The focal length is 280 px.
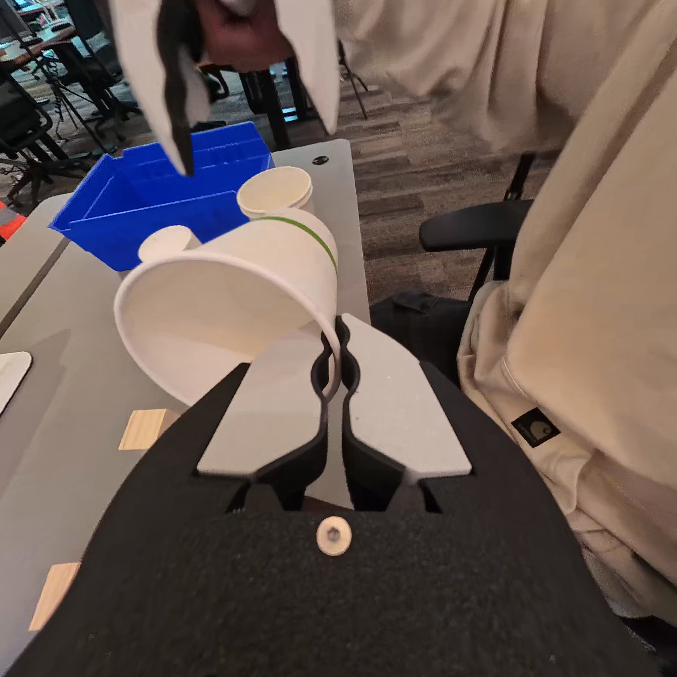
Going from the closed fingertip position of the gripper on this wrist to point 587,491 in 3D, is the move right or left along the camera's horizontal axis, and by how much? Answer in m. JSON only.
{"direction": "right", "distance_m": 0.254}

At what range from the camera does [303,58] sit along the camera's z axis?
0.13 metres

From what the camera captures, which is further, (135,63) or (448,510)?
(135,63)

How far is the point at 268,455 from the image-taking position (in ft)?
0.22

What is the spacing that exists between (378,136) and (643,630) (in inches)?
100.07

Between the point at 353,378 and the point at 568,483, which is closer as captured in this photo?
the point at 353,378

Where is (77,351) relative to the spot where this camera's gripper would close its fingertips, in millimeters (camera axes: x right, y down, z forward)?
(-371, 28, 262)

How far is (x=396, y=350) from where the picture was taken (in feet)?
0.33

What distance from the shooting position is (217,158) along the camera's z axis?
523mm

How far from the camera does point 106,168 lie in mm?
507

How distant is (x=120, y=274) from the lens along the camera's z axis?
487 mm

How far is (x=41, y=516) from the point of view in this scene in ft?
0.95

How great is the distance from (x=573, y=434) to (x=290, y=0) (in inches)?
15.94

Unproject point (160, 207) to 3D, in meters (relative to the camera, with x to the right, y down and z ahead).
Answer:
(-0.239, -0.176, 0.382)

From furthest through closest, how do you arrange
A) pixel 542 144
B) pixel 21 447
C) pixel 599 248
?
1. pixel 21 447
2. pixel 542 144
3. pixel 599 248

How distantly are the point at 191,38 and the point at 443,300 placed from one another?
496 millimetres

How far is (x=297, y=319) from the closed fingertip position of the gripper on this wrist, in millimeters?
20

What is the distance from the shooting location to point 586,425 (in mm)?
271

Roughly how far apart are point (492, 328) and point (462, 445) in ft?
1.24

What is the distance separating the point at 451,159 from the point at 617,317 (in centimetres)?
194.3

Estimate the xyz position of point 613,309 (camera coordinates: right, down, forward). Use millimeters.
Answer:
(249, -26, 258)

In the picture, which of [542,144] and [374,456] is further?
[542,144]

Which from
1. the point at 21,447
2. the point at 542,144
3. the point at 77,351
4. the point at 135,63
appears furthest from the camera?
the point at 77,351

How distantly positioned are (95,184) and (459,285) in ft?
4.08

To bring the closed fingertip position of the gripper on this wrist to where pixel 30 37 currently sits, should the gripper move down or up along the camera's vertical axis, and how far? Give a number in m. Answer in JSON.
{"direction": "up", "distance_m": 2.681}

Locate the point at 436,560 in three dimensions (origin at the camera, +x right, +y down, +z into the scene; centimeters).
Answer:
(1.6, 3.6, 4.6)

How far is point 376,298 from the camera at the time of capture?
1.31 meters
